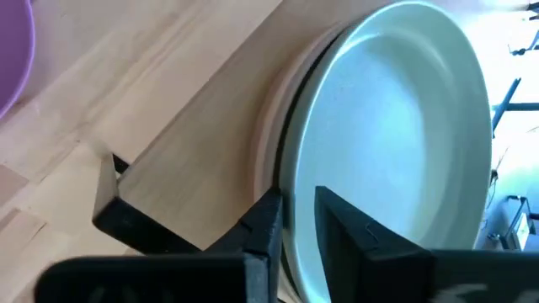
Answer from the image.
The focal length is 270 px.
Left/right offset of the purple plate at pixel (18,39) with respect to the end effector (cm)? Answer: 18.7 cm left
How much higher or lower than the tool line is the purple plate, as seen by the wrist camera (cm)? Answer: 6.3 cm up
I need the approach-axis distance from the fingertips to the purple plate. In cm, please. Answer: 10.5 cm
